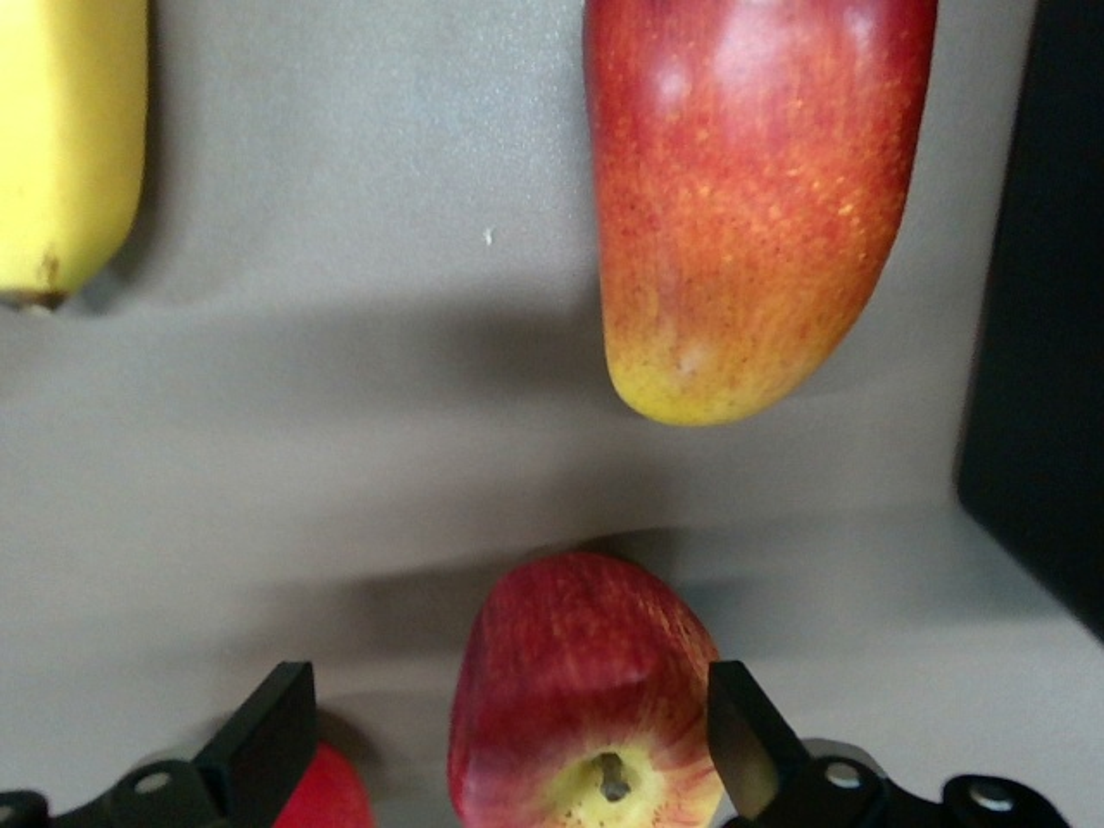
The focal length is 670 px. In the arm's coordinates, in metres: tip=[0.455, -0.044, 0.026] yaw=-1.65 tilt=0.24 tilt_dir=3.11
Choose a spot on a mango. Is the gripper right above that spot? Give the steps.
Mango: at (751, 197)
Where the gripper would land: (515, 674)
Offset right in the image ≈ 0.045 m
Offset up in the image ≈ 0.111 m
Image right, in the arm's axes = (cos(yaw), sin(yaw)) = (cos(-1.65), sin(-1.65)) = (-0.079, -0.997)
Image up, in the arm's axes = (-sin(yaw), cos(yaw)) = (0.997, -0.079)
Move = offset right × image right + offset up × image up = 0.045 × (-0.079, -0.997) + 0.111 × (0.997, -0.079) = (0.107, -0.054) m
New position = tip + move = (0.455, -0.044) + (0.107, -0.054) = (0.562, -0.098) m
Length of the move = √(0.107² + (-0.054)²) = 0.120 m
Lined up (within 0.02 m)? 0.120 ≥ 0.02, so no
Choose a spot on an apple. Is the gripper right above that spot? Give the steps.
Apple: at (589, 715)
Where the gripper would land: (515, 674)
Offset right in the image ≈ 0.016 m
Offset up in the image ≈ 0.009 m (as if seen from straight overhead; perspective puts the point's pixel below the landing spot)
Image right, in the arm's axes = (cos(yaw), sin(yaw)) = (cos(-1.65), sin(-1.65)) = (-0.079, -0.997)
Image up, in the arm's axes = (-sin(yaw), cos(yaw)) = (0.997, -0.079)
Move = offset right × image right + offset up × image up = 0.016 × (-0.079, -0.997) + 0.009 × (0.997, -0.079) = (0.008, -0.017) m
New position = tip + move = (0.455, -0.044) + (0.008, -0.017) = (0.463, -0.061) m
Length of the move = √(0.008² + (-0.017)²) = 0.019 m
Lined up (within 0.02 m)? 0.019 < 0.02, so yes
